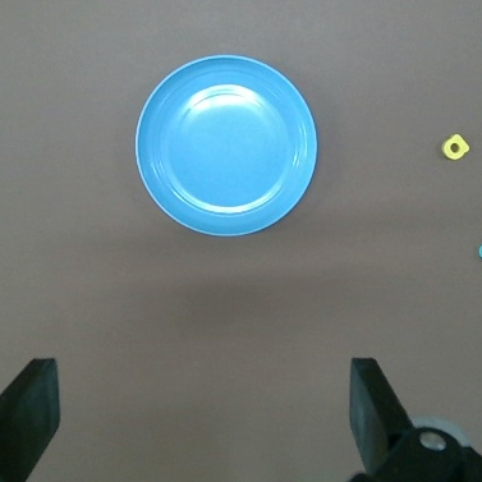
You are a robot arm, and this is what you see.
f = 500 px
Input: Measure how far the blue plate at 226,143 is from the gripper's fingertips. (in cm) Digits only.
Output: 40.8
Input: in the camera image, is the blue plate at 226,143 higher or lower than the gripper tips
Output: higher
